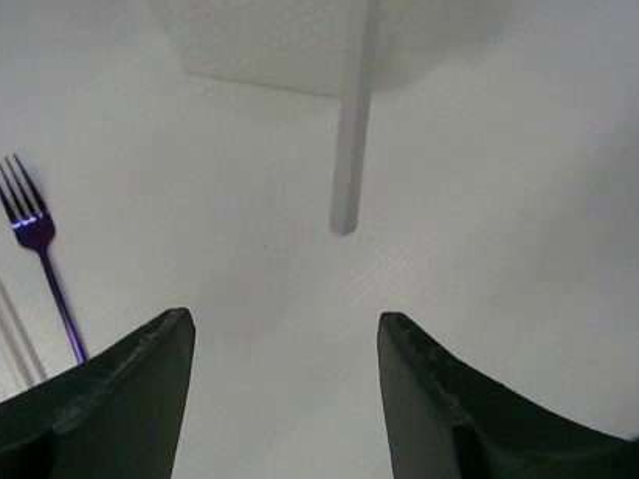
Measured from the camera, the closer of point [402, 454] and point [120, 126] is point [402, 454].
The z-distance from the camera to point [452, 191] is 41.4 centimeters.
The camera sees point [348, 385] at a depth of 36.1 centimeters.
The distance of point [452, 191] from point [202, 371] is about 20.2 centimeters.
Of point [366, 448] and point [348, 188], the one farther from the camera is point [348, 188].
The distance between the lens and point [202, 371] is 35.4 centimeters.
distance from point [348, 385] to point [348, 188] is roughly 12.9 centimeters
